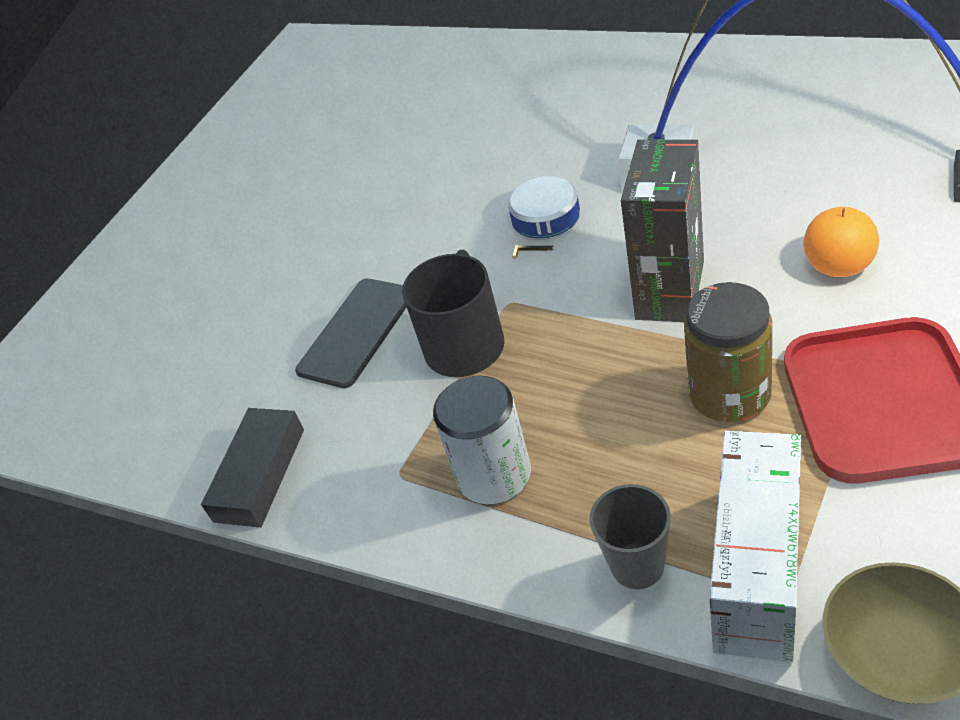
Camera-to-jar at (729,351) range?
Options: 19 inches | 35 inches
Answer: 35 inches
how much further back is the mug at (460,329) compared to the bowl at (897,631)
Options: 32 inches | 9 inches | 14 inches | 21 inches
Answer: 9 inches
Length of the straight line joining the bowl at (897,631) and the mug at (460,329)?
Options: 11 inches | 19 inches | 55 inches | 32 inches
Answer: 19 inches
